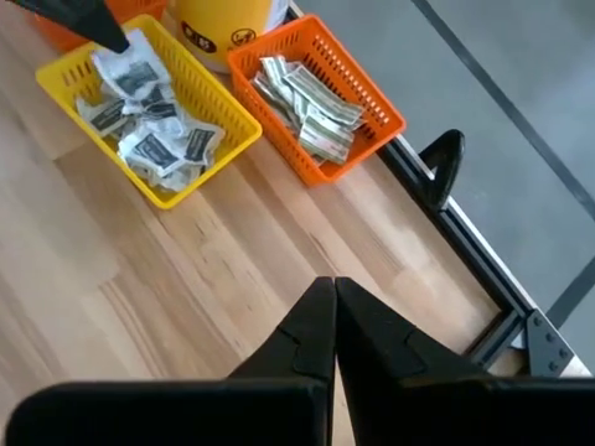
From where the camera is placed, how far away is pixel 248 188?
15.45 inches

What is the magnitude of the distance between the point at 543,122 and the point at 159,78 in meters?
1.889

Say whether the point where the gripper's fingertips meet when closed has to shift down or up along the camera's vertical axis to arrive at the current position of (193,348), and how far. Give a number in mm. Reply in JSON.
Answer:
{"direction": "down", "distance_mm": 88}

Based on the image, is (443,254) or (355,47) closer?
(443,254)

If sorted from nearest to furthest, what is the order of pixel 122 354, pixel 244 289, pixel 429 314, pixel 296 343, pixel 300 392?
pixel 300 392 < pixel 296 343 < pixel 122 354 < pixel 244 289 < pixel 429 314

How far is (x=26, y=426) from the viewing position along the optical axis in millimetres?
36

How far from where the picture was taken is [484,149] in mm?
1623

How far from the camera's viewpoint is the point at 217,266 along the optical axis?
36.4 cm

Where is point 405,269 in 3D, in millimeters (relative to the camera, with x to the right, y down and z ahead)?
(112, 48, 414)

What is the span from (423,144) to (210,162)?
4.336ft

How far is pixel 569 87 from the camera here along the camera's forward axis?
1.887 meters

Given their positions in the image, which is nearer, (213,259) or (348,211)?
(213,259)

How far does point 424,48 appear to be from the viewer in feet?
5.530

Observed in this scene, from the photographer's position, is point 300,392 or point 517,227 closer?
point 300,392

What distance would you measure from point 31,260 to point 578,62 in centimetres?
243.7

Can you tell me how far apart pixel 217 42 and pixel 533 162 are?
1692 mm

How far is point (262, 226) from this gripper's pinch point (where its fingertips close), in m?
0.281

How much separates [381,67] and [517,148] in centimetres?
67.3

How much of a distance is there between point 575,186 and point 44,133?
6.472 ft

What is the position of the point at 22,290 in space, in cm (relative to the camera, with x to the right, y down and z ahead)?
(-21.8, 5.4, 31.7)

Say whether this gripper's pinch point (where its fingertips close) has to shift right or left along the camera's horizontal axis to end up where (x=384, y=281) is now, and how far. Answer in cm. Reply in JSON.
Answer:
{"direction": "right", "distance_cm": 7.7}

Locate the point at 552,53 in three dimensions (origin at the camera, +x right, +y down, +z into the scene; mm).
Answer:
(1233, -819, 1920)

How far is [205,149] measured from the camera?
0.362 metres

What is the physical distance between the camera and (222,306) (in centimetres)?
35.6

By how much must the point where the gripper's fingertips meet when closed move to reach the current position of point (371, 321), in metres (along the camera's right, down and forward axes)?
(0.003, 0.000, -0.032)

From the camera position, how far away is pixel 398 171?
17.16 inches

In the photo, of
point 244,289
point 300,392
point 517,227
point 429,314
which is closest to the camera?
point 300,392
